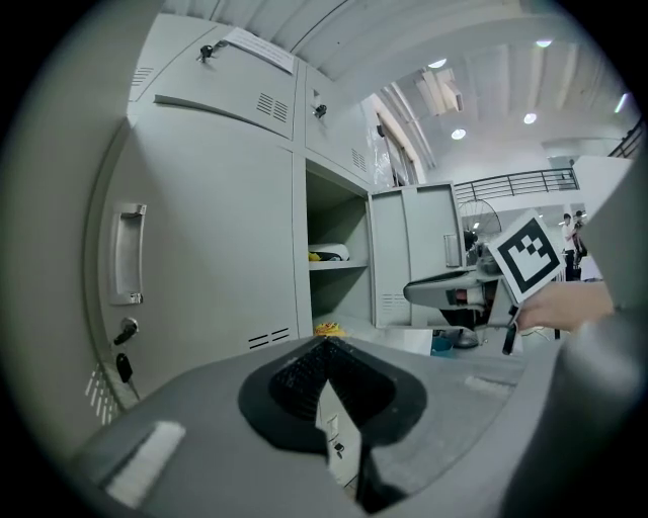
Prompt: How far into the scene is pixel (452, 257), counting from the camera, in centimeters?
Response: ~34.8 centimeters.

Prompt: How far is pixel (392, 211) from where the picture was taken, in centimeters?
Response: ~42.1 centimeters.

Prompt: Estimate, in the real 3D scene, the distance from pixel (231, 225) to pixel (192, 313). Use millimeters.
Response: ~118 millimeters.

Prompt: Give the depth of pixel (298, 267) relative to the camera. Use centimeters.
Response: ~25.1 centimeters.

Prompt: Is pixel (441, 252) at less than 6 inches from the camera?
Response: No.

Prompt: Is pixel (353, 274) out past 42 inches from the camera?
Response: No.

